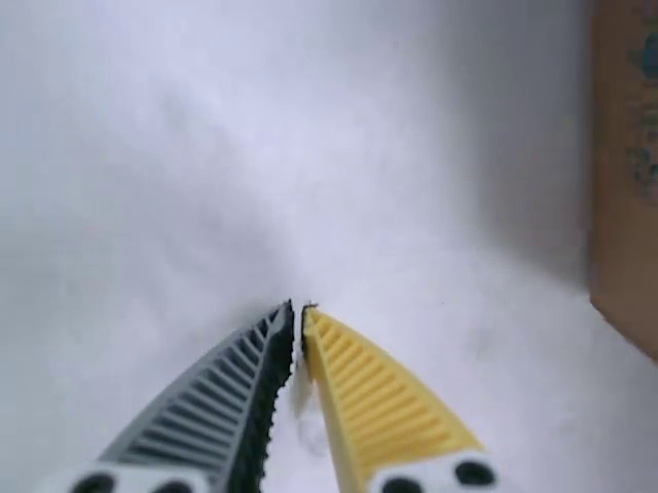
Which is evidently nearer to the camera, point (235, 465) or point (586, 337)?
point (235, 465)

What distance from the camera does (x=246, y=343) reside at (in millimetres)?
112

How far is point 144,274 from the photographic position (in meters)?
0.142

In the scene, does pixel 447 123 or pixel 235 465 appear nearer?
pixel 235 465

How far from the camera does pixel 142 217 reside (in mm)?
137

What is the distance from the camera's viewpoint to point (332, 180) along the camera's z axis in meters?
0.132

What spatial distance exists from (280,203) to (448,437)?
7.7 cm

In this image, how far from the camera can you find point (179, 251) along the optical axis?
13.9 centimetres

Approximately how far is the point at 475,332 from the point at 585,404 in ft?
0.140

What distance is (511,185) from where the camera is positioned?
130 mm

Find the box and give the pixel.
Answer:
(627,175)

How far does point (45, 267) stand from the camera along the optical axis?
142 mm

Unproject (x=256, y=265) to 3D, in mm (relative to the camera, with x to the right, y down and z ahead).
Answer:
(-22, 5, 139)

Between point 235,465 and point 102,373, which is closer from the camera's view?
point 235,465

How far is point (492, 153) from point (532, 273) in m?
0.037

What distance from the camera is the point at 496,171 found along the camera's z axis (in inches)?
5.08

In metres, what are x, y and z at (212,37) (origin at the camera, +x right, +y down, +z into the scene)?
(-0.032, -0.056, 0.124)

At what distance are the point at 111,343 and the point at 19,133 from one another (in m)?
0.068
